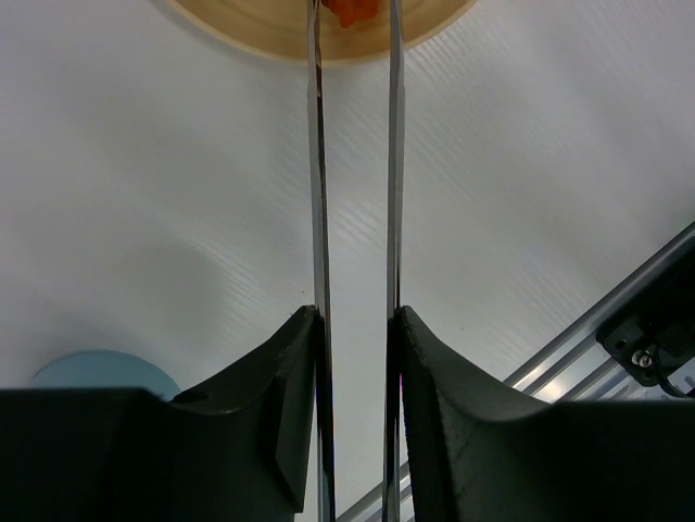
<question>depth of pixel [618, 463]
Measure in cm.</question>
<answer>About 3.1cm.</answer>
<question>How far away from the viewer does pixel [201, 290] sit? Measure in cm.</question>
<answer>About 26.0cm.</answer>
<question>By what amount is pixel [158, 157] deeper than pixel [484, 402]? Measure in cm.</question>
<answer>About 15.8cm.</answer>
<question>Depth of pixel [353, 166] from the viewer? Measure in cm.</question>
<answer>About 23.8cm.</answer>
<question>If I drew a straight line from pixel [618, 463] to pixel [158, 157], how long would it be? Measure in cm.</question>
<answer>About 24.3cm.</answer>
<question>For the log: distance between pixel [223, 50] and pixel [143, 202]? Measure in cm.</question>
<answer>About 9.3cm.</answer>
